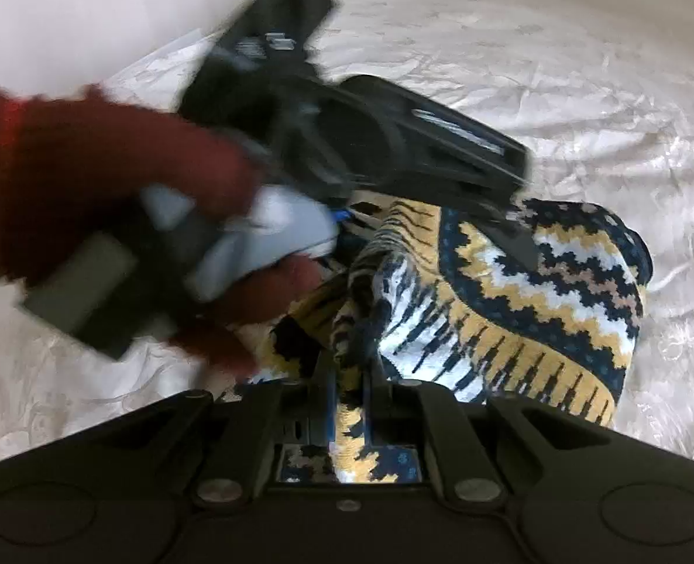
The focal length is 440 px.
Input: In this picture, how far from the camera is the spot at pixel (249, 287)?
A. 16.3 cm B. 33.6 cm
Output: A. 16.3 cm
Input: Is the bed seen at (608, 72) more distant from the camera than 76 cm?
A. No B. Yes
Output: A. No
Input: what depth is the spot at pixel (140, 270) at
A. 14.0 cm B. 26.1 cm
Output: A. 14.0 cm
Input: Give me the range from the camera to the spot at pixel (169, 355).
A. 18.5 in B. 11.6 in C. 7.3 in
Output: B. 11.6 in
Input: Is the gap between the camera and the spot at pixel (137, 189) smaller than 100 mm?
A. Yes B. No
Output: B. No
